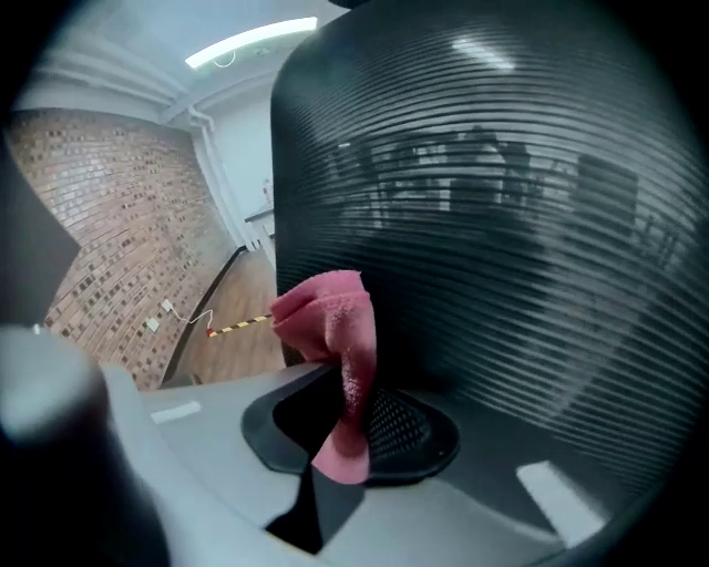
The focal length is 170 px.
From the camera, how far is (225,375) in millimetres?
870

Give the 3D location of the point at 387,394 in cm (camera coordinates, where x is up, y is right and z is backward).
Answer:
(-4.6, 1.3, -6.0)

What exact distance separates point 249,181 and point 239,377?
276.4 cm

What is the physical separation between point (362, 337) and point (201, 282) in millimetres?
2481

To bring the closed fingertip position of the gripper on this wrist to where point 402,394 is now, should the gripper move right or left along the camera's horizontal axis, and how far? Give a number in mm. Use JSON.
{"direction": "right", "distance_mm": 26}

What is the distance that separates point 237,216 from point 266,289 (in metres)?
1.74

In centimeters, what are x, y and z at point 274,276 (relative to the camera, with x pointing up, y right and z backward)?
(5.3, -90.6, -178.5)

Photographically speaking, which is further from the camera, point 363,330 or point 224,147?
point 224,147

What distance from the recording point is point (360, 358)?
7.0cm

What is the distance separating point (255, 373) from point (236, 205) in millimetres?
2662

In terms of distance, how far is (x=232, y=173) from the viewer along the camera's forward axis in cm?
203.3

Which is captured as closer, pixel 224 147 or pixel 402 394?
pixel 402 394

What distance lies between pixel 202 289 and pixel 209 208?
1.41 meters

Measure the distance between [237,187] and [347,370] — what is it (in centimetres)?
322.8

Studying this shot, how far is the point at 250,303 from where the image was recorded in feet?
4.81

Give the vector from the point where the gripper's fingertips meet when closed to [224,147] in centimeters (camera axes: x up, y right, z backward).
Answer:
(210.8, -199.7, -166.7)

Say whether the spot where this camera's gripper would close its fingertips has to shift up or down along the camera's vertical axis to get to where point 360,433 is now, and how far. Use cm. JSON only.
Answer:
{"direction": "down", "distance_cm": 2.6}

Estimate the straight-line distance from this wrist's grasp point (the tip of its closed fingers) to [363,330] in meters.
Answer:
0.05

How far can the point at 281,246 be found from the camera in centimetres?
14.1

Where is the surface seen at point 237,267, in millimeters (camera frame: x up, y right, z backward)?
(209, -1805, -2284)

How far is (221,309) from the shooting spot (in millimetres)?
1494

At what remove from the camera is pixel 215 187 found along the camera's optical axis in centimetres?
208.8

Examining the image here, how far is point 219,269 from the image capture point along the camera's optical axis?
211.1 cm

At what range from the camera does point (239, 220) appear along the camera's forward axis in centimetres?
241.6

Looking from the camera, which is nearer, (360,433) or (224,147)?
(360,433)
